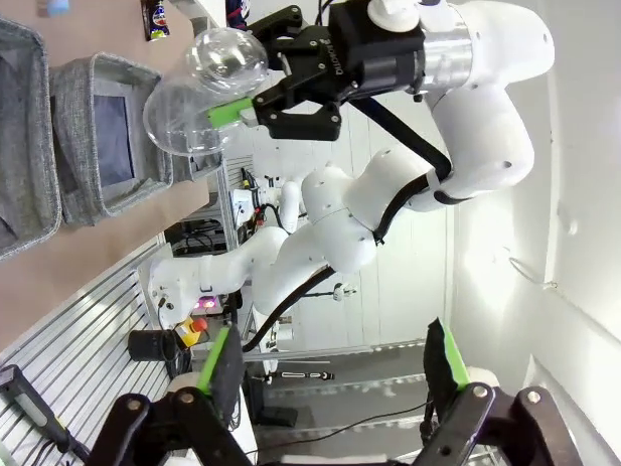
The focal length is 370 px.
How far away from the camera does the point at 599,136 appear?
1.383 metres

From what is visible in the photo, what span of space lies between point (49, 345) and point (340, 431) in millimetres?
2987

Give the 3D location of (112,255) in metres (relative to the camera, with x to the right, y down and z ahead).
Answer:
(-0.331, 0.036, 0.548)

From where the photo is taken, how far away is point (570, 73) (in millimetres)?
1500

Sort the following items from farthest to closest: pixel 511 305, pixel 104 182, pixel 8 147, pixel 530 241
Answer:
1. pixel 511 305
2. pixel 530 241
3. pixel 104 182
4. pixel 8 147

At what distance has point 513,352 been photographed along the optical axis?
240.5cm

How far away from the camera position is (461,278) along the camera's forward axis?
3.468 meters

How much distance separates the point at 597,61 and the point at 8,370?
233.2cm

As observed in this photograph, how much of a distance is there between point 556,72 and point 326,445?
10.724ft

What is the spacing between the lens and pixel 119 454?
7.0 centimetres

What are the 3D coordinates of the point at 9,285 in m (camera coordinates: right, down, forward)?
(-0.337, 0.056, 0.306)

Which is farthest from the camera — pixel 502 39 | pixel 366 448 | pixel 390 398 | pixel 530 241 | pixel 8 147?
pixel 390 398

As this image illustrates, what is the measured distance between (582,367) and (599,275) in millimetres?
557

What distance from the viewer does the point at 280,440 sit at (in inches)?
112.62

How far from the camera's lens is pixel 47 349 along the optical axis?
1.656ft

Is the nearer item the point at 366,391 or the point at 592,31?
the point at 592,31

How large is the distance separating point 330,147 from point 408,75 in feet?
11.047

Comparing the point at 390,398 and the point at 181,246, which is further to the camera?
the point at 390,398

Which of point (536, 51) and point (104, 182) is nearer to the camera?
point (536, 51)

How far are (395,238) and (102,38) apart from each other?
344.3 centimetres

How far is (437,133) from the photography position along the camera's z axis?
11.420 ft

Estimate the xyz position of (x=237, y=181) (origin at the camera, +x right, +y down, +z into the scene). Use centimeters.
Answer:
(-45.5, -31.9, 222.5)

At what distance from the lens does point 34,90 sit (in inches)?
11.35
